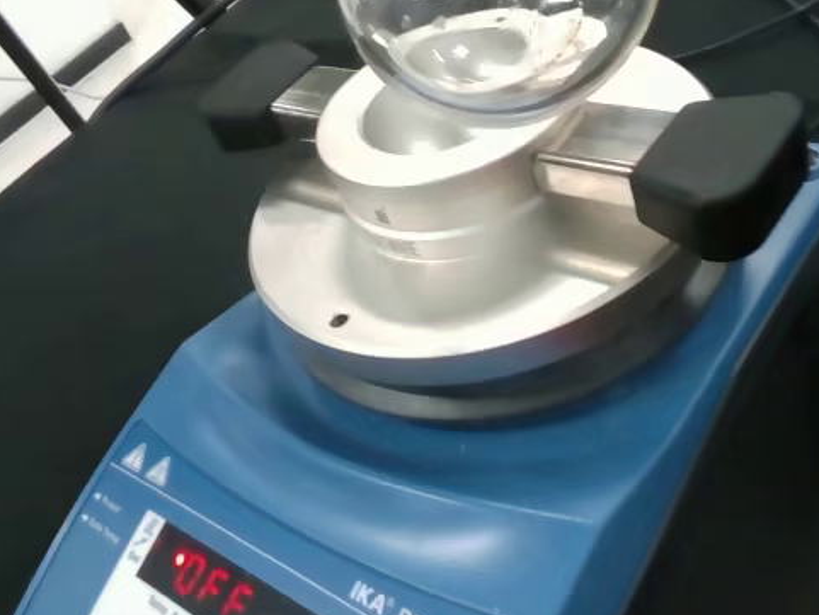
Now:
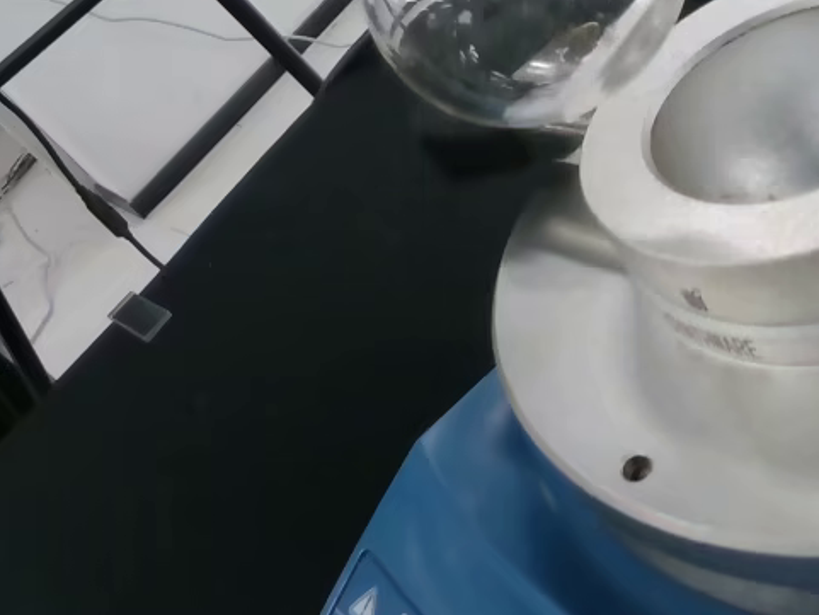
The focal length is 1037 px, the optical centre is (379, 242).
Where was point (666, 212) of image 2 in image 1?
[369, 159]
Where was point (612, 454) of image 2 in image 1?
[324, 313]
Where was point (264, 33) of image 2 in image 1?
[32, 68]
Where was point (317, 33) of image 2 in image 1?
[72, 82]
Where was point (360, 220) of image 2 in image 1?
[130, 216]
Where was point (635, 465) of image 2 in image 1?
[338, 320]
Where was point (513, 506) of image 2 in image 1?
[254, 378]
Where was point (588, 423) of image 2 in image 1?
[311, 299]
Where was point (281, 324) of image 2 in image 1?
[54, 297]
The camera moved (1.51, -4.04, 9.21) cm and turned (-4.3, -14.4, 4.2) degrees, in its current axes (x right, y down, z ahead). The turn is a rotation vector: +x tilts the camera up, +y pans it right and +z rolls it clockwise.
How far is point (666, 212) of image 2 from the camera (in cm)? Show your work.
In image 1: (369, 159)
Lens distortion: small
Without the rotation = (369, 159) rotated by (4.3, 14.4, -4.2) degrees = (626, 67)
Shift in y = 67 - 212 = -145 px
Pixels from centre = 67 - 242 = -175 px
Depth = (focal length · move down - pixels from centre · move ahead) / shift = (1037 · (-4.04) - (-175) · 9.21) / (-145) = (-4189.48 - (-1611.75)) / (-145) = -2577.73 / (-145) = 17.8 cm
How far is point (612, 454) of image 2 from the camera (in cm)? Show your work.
In image 1: (324, 313)
Lens distortion: small
Without the rotation = (324, 313) rotated by (4.3, 14.4, -4.2) degrees = (590, 230)
Shift in y = 230 - 454 = -224 px
Pixels from centre = 230 - 242 = -12 px
Depth = (focal length · move down - pixels from centre · move ahead) / shift = (1037 · (-4.04) - (-12) · 9.21) / (-224) = (-4189.48 - (-110.52)) / (-224) = -4078.96 / (-224) = 18.2 cm
